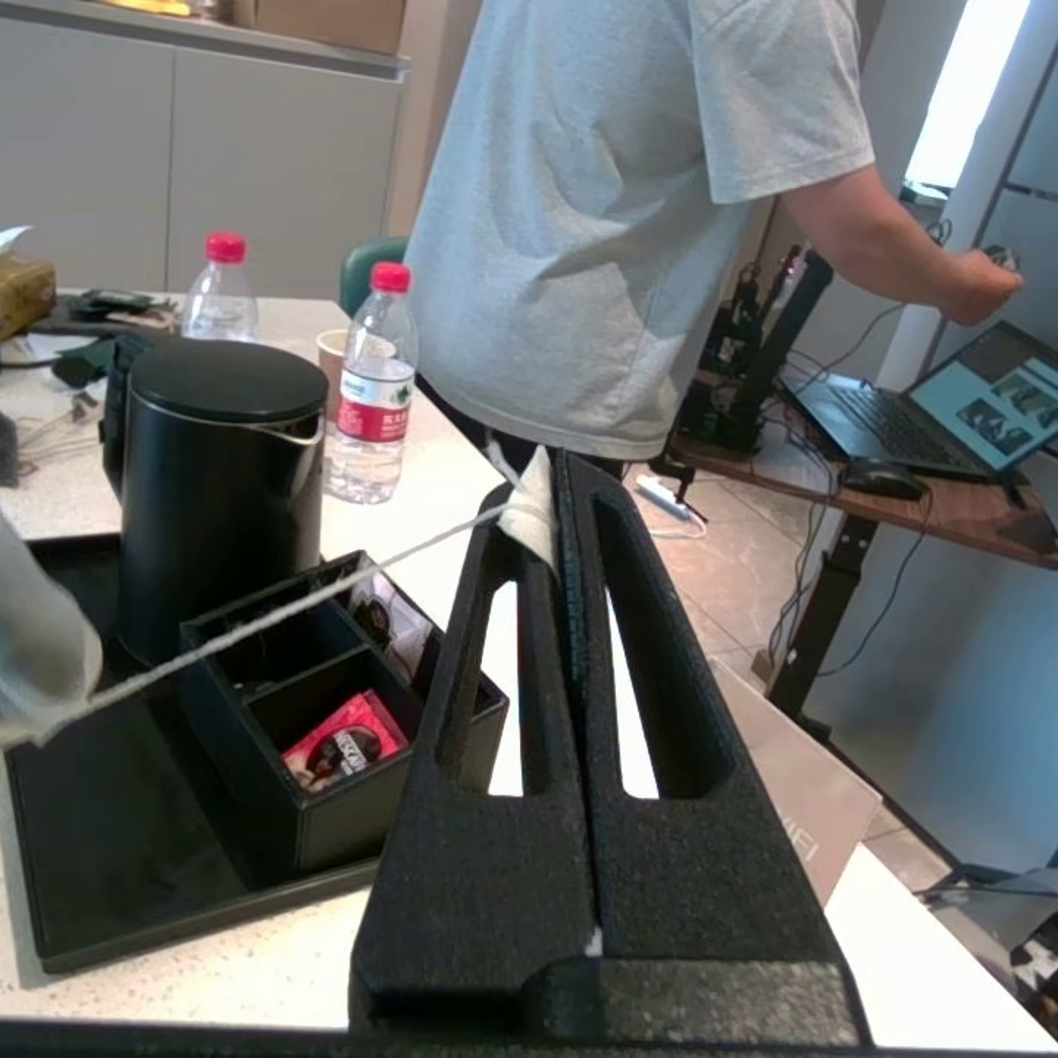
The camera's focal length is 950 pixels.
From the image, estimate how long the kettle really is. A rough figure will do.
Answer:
17 centimeters
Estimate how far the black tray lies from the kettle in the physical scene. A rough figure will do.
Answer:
21 centimeters
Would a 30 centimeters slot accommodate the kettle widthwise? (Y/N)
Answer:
Y
